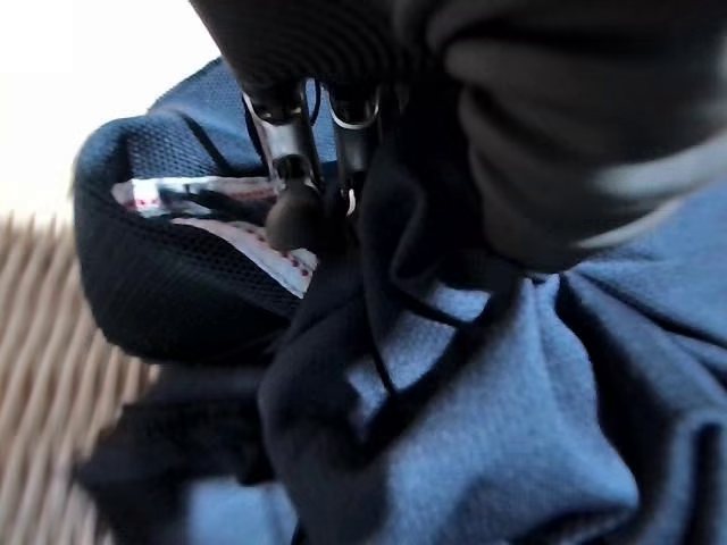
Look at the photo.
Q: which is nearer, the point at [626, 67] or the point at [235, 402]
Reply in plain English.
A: The nearer one is the point at [626, 67].
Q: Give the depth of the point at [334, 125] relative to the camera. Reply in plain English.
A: Approximately 0.101 meters.
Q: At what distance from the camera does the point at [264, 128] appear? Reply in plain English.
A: 0.101 meters.
